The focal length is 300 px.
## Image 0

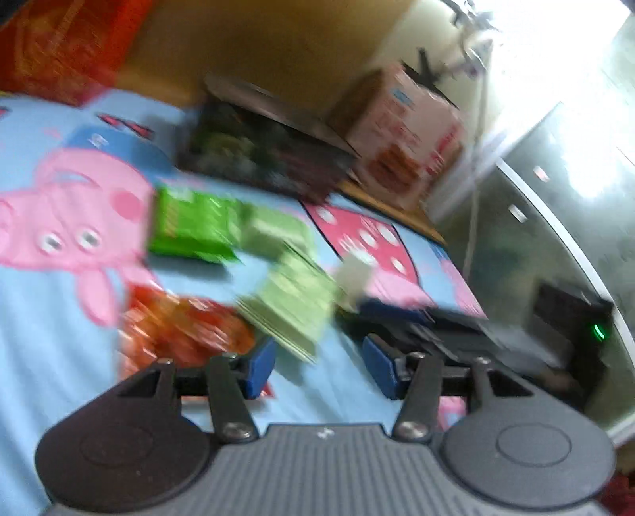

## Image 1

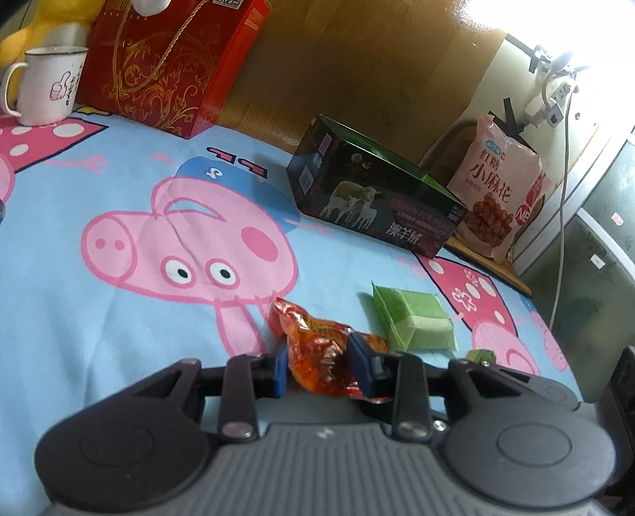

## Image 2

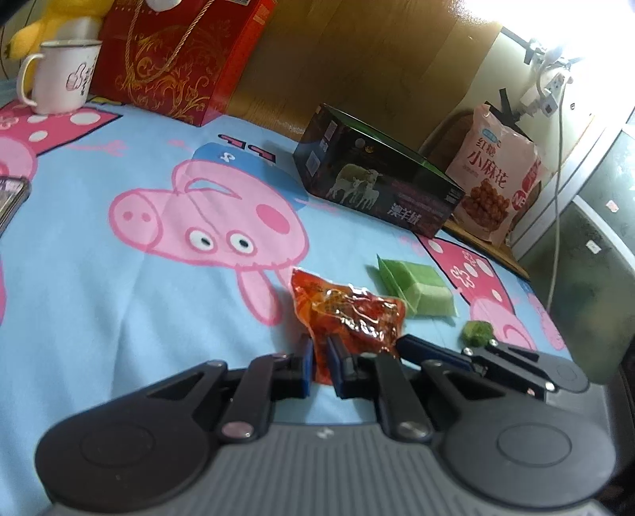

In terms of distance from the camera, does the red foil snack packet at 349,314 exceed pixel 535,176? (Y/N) N
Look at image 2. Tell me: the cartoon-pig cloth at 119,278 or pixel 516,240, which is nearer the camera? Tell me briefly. The cartoon-pig cloth at 119,278 is nearer.
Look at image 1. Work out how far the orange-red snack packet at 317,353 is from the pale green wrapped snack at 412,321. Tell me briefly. approx 3.7 inches
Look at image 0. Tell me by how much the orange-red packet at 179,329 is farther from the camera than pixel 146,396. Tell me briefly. Close to 3.0 inches.
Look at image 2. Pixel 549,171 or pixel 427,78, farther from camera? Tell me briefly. The farther one is pixel 549,171.
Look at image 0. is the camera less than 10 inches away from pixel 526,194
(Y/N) N
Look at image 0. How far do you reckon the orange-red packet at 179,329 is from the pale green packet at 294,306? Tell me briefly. About 3.1 inches, straight-line.
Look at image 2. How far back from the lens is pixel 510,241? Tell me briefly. Around 26.8 inches.
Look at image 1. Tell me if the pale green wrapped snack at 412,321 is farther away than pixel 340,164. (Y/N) N
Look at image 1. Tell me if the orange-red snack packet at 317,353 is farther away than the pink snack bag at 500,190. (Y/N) N
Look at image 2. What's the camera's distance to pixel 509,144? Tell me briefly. The depth is 17.3 inches.
